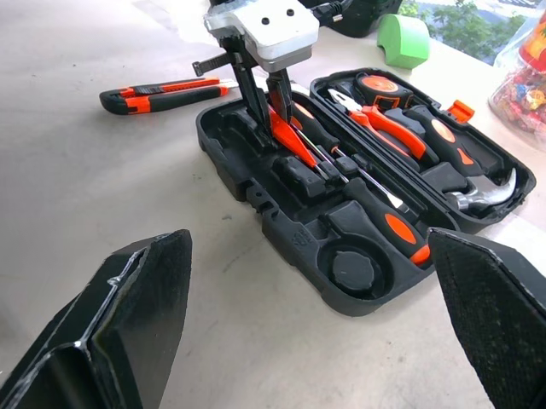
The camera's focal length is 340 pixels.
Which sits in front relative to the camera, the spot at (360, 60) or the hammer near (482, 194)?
The hammer near (482, 194) is closer to the camera.
